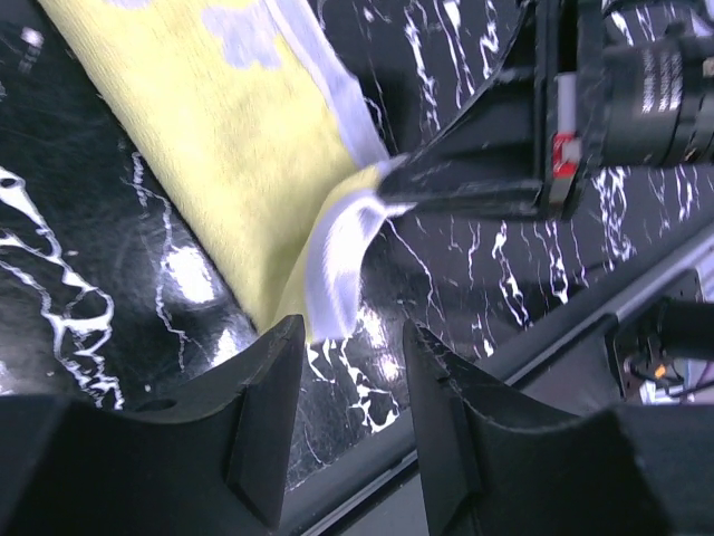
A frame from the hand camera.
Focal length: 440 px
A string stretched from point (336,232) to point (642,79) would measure 15.4 cm.
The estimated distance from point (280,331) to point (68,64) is 17.3 cm.
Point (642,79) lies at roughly 18.7 cm from the camera.
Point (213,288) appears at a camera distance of 22.9 cm.
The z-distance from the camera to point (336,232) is 22.5 cm.
